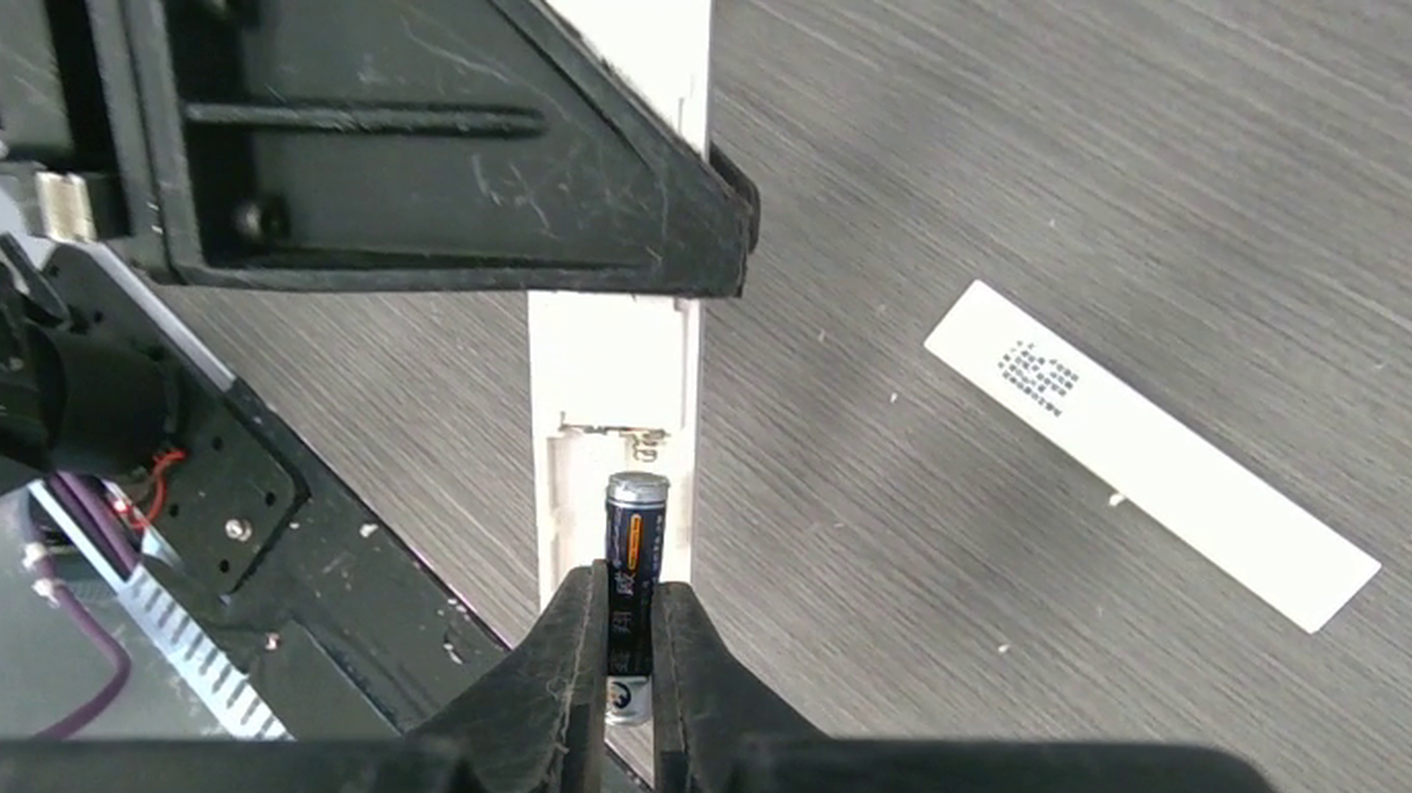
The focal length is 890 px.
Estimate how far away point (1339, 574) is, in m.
0.270
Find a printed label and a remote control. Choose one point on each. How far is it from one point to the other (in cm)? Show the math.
Printed label: pixel (1152, 452), depth ≈ 28.8 cm
Remote control: pixel (578, 389), depth ≈ 15.4 cm
Offset in the image plane ≈ 17.7 cm
Depth offset = 28.8 - 15.4 = 13.4 cm
Total distance = √(offset in the image plane² + depth offset²) = √(17.7² + 13.4²) = 22.2 cm
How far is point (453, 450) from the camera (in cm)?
37.7
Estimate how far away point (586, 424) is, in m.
0.157
